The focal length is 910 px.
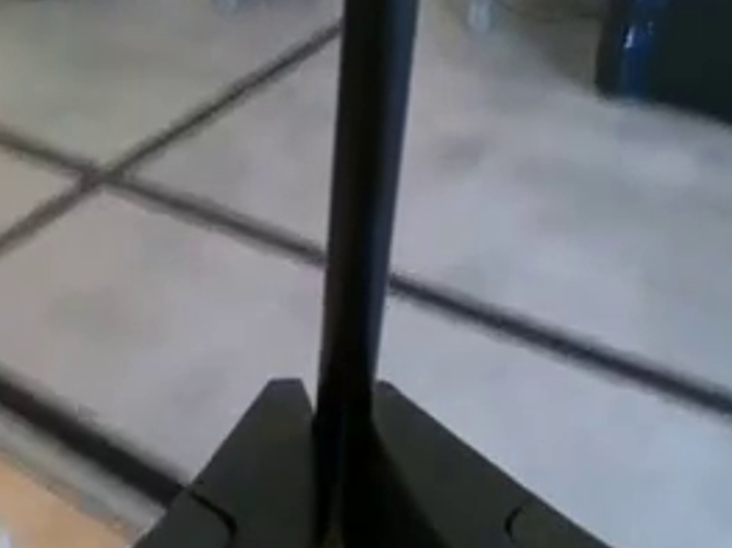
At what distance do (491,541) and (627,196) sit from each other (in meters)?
2.249

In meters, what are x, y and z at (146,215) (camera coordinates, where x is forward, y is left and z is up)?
(2.118, 0.531, 0.140)

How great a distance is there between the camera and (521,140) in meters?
2.455

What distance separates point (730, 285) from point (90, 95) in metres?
1.798

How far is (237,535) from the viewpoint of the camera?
0.220 ft

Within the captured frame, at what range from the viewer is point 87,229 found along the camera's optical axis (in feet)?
6.792

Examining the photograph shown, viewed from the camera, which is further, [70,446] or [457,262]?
[457,262]

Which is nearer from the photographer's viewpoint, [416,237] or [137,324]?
[137,324]

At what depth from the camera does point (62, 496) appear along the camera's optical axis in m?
0.243

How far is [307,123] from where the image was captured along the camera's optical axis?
2514mm

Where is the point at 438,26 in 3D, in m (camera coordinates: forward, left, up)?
(3.076, -0.230, 0.831)

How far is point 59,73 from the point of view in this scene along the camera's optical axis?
276.0 cm

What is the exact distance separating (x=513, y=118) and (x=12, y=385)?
7.945ft

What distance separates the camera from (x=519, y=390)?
5.536 ft

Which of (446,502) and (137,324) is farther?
(137,324)

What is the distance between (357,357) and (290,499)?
22mm

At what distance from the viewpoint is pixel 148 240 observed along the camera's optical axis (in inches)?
79.99

